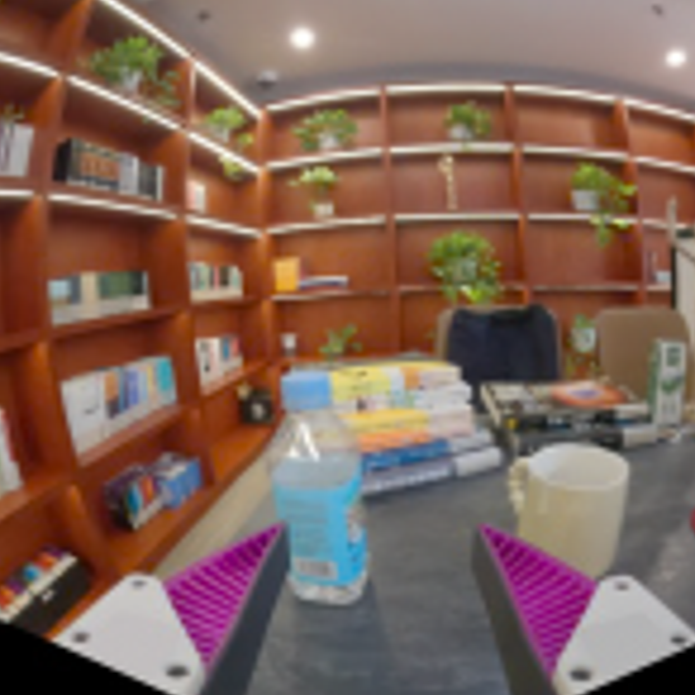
Say the depth of the books at 407,426. Reply in plain English. Somewhere near 464 millimetres.
What distance separates the point at 654,445 from the books at 407,426? Reply in plain English. Looks like 354 millimetres.
Depth of the point at 245,140 from the viewer? Reply in plain English. The camera is 2222 millimetres from the point at 245,140.
Say the depth of the point at 297,587. Reply in plain English. About 258 millimetres.
